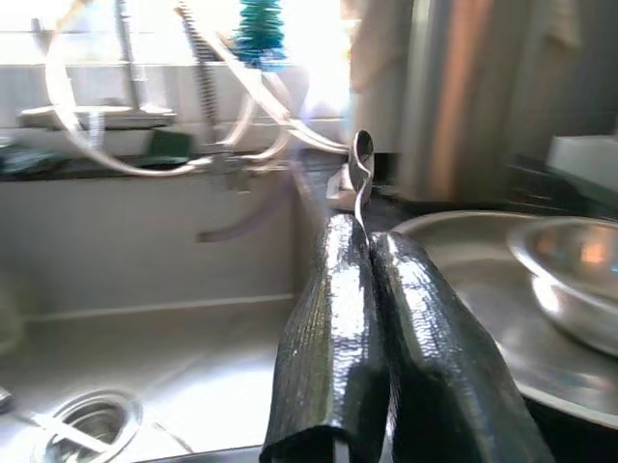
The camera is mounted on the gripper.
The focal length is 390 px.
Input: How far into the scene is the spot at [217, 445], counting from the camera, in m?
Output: 0.414
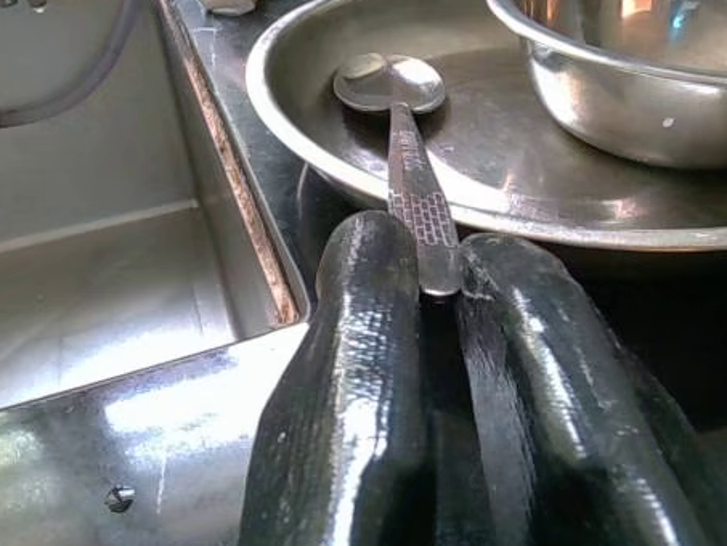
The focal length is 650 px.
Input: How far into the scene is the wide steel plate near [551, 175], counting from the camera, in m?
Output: 0.198
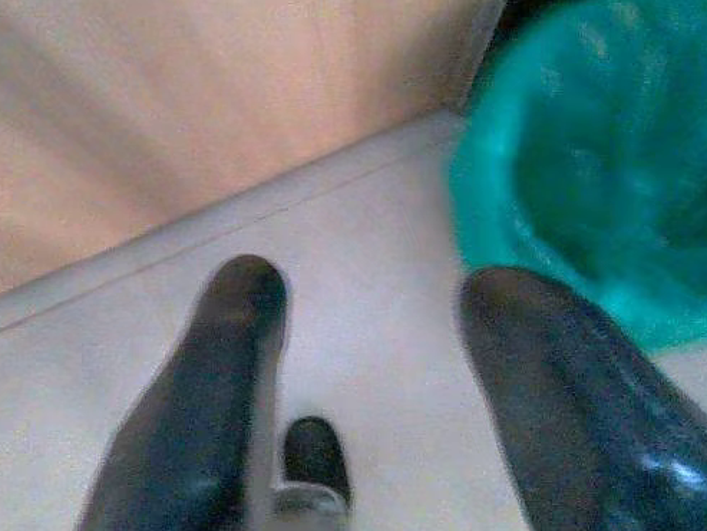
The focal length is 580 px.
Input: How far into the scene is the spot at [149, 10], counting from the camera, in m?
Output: 0.315
